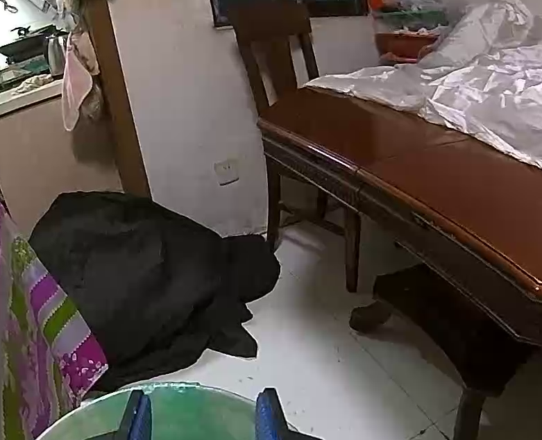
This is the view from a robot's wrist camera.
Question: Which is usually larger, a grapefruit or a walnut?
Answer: a grapefruit

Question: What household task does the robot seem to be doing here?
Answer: tidying up, probably picking up cloth

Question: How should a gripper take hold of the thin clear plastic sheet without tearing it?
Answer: pinch it gently and lift slowly

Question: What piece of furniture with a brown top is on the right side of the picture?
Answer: a wooden table

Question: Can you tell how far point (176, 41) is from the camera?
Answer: About 139 cm from the camera.

